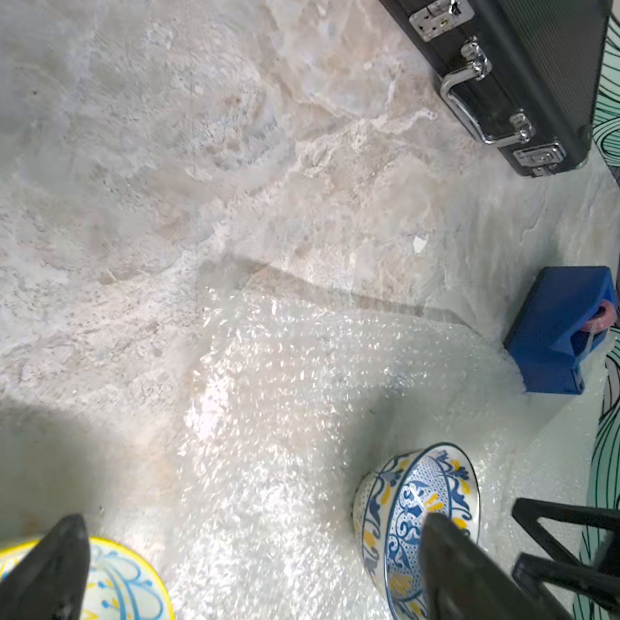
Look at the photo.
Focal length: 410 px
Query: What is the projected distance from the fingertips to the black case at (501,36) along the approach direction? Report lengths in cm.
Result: about 30.3cm
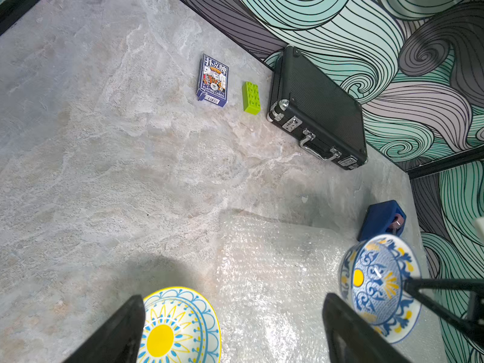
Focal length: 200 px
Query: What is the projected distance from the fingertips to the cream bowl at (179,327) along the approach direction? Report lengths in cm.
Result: about 9.3cm
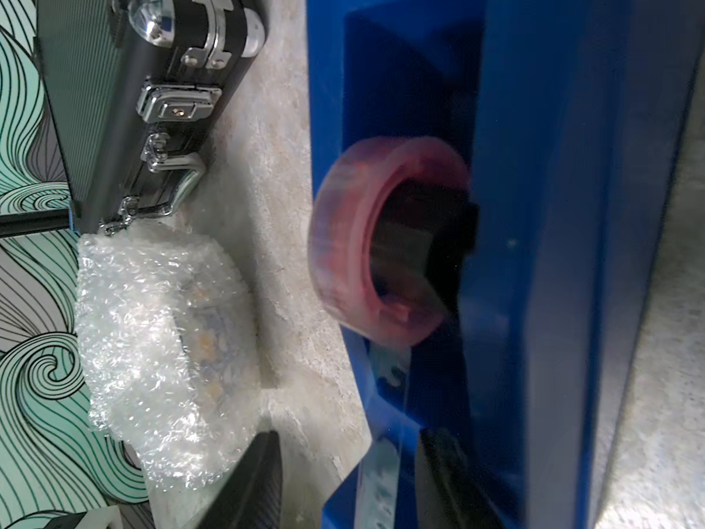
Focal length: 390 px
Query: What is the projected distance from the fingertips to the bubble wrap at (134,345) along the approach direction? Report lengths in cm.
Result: about 10.9cm
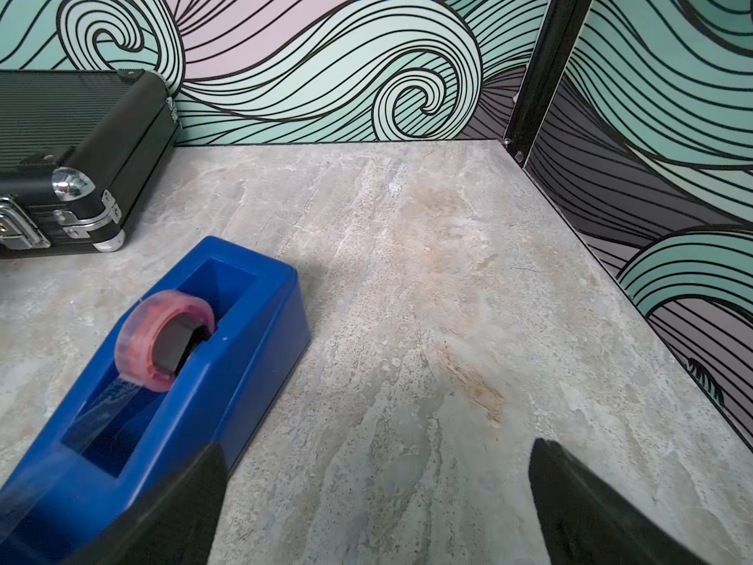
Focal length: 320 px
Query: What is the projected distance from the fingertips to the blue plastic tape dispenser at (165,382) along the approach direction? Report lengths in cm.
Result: about 3.9cm
